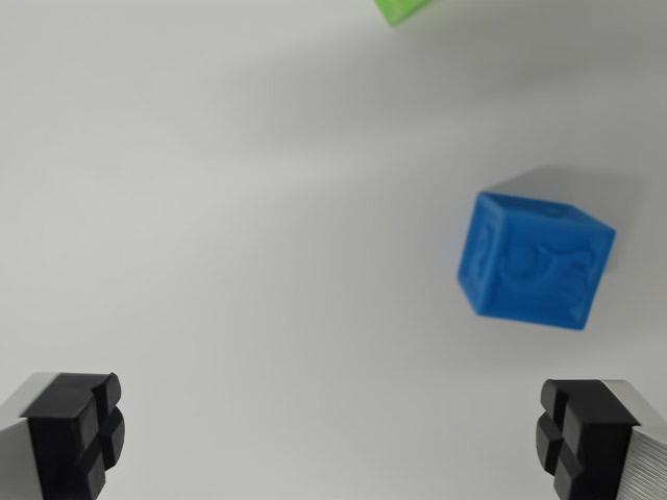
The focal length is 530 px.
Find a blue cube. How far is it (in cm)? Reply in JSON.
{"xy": [536, 254], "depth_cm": 25.4}
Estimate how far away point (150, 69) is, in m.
0.277
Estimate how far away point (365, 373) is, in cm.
33.0
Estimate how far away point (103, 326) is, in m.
0.321
